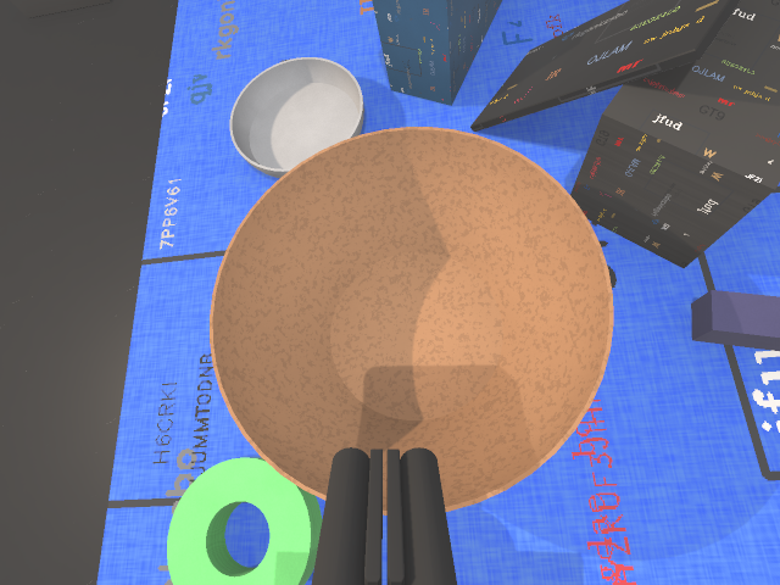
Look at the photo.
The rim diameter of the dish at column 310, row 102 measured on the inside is 0.09 m.
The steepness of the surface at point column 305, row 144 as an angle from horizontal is 0 degrees.
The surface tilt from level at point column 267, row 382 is 61 degrees.
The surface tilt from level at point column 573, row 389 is 67 degrees.
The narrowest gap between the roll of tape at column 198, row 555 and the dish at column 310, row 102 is 0.17 m.
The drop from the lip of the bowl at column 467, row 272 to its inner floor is 0.06 m.
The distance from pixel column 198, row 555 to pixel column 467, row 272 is 0.19 m.
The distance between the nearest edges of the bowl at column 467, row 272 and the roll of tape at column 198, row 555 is 0.03 m.
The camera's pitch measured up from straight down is 21 degrees.
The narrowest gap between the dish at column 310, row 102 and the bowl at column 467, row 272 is 0.05 m.
